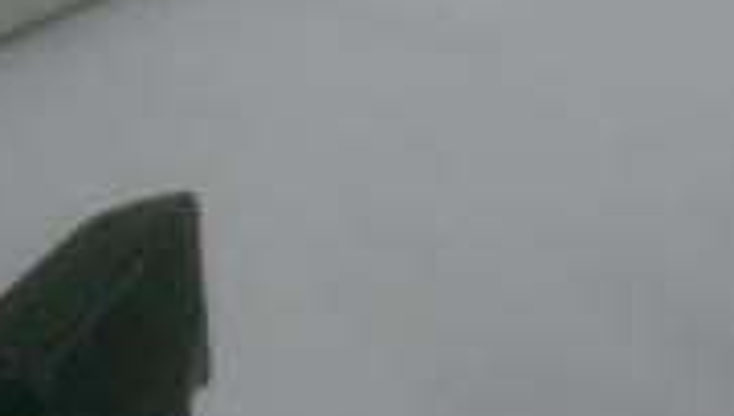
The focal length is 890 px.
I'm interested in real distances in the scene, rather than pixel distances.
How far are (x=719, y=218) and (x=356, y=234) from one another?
0.366 ft

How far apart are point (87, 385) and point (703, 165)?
244mm

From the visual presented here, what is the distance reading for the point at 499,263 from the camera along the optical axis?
0.859ft

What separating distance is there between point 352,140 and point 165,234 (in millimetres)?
223

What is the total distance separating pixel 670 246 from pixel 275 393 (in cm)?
12.1

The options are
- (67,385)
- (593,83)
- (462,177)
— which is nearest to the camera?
(67,385)

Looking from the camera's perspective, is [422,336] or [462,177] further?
[462,177]

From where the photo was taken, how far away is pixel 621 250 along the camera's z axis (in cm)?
25.9

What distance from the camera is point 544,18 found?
1.138 feet

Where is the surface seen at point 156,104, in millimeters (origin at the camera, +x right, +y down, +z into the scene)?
(-77, -39, 339)

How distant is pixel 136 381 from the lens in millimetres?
82

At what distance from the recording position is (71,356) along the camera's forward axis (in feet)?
0.233

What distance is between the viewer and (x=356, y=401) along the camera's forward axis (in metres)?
0.236

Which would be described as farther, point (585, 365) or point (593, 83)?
point (593, 83)

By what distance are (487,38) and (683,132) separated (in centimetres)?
8.9

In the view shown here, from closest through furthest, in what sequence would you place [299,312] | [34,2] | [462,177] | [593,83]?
[299,312] → [462,177] → [593,83] → [34,2]

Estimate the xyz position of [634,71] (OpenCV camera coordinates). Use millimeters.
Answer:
(98, -50, 315)

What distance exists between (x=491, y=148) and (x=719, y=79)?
8.9 centimetres

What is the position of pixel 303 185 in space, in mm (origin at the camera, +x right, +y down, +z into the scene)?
(-20, -8, 298)

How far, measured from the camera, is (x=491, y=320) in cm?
24.8

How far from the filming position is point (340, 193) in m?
0.292

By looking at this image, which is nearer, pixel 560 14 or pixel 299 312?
pixel 299 312

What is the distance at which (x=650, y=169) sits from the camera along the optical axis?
0.917 ft
